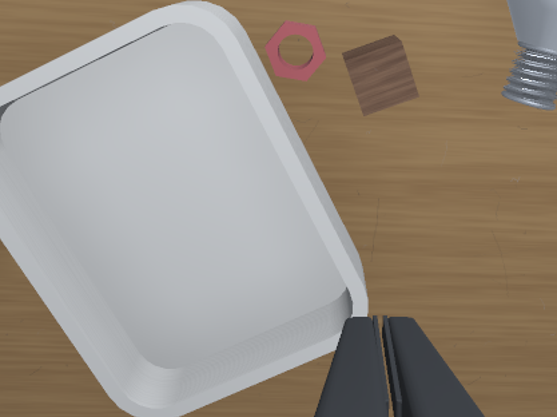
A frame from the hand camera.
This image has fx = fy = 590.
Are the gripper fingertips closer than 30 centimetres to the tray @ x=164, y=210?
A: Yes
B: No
A
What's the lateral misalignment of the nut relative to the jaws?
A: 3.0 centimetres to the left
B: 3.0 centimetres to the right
A
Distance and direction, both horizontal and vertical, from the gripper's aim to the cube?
1.5 centimetres to the right / 1.8 centimetres up
